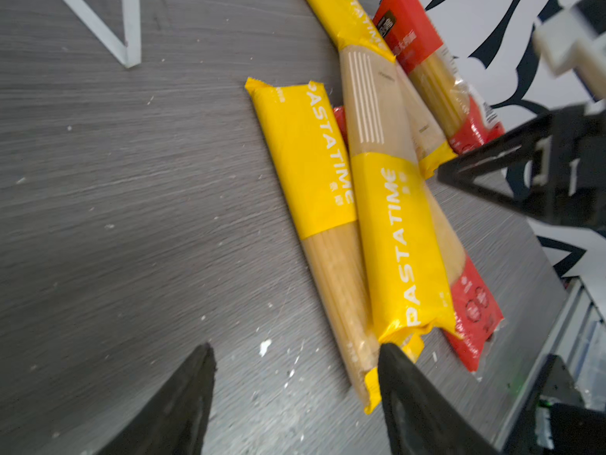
Range to the yellow PASTATIME pack at (x=294, y=110)? -> ~24.7 centimeters
What left-right shift would put the TCP in line with the yellow PASTATIME pack at (x=294, y=110)? -> 0.3 centimeters to the right
